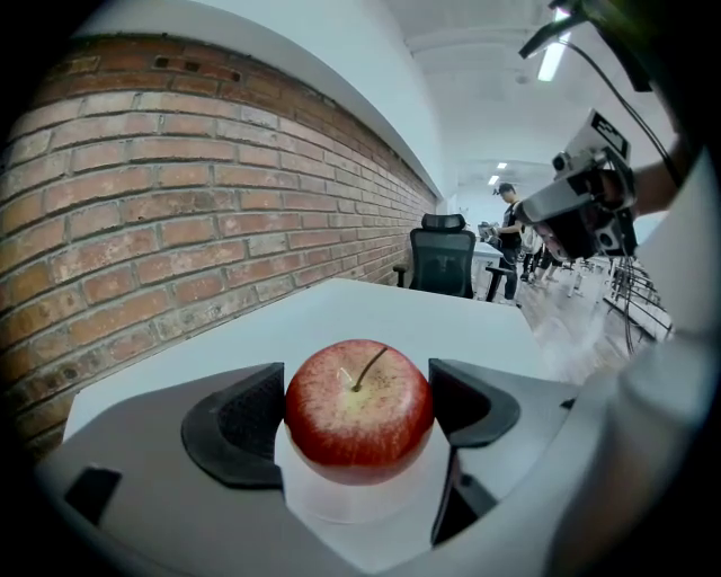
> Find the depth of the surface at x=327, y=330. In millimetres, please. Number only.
316
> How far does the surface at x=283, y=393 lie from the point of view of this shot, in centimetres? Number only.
9.3
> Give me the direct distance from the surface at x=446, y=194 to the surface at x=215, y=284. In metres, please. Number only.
3.296
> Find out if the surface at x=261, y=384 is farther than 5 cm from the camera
yes
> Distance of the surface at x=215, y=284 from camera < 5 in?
no
